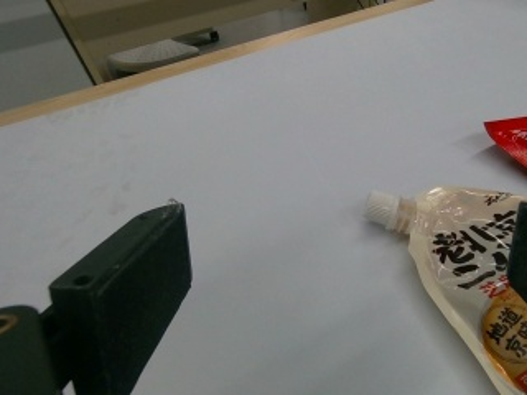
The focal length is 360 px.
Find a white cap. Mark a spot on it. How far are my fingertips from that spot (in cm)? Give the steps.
Where the fingertips would meet: at (340, 221), depth: about 11.4 cm
White cap: at (382, 201), depth: about 19.8 cm
Forward = object depth - fingertip depth = 19.8 - 11.4 = 8.4 cm
Right of the fingertips: about 3.1 cm
Down from the fingertips: about -0.5 cm
Total distance = sqrt(forward^2 + right^2 + down^2) = sqrt(8.4^2 + 3.1^2 + (-0.5)^2) = 9.0 cm
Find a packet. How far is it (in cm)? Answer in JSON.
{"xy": [457, 221], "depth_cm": 20.3}
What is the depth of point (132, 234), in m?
0.076
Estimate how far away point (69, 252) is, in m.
0.219
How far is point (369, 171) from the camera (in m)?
0.248
